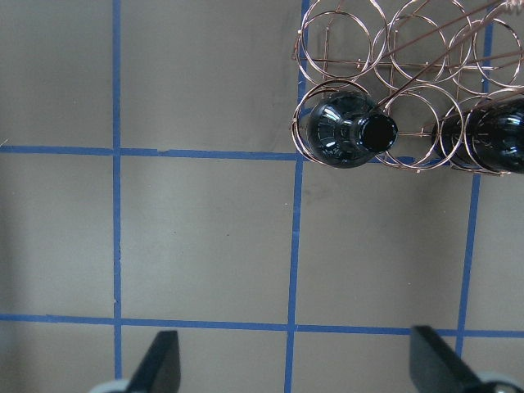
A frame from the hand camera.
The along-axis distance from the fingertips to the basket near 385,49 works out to 12.2 in.
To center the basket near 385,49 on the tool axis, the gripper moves 5.2 in right and 8.1 in up.
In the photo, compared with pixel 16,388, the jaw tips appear higher.
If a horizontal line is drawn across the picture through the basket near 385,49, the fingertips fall below it.
